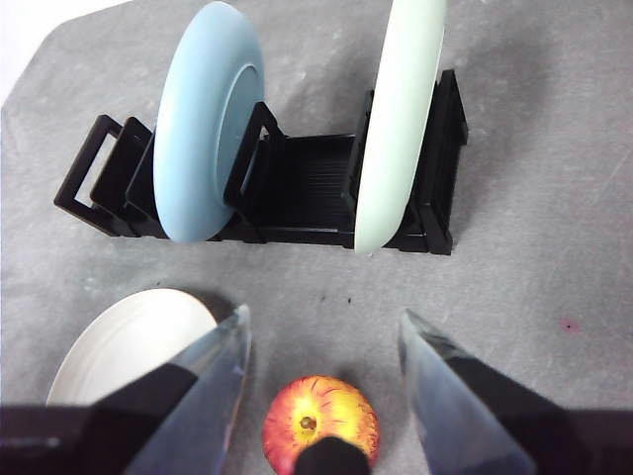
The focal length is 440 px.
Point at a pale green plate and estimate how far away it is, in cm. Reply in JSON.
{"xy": [401, 118], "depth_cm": 22.2}
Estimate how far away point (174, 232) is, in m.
0.337
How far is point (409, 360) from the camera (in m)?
0.115
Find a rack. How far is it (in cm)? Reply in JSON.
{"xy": [298, 188], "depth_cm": 44.1}
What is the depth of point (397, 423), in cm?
31.5
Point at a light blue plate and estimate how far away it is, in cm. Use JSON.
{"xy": [204, 134], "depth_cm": 30.1}
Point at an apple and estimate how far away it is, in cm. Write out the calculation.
Position in the image: (318, 423)
Edge pixels: (262, 430), (376, 415)
Span in pixels = √((376 - 262)² + (430 - 415)²) = 115 px
True span ≈ 7.4 cm
Depth = focal length × true span / span in pixels = 440 × 7.4 / 115 = 28.3 cm
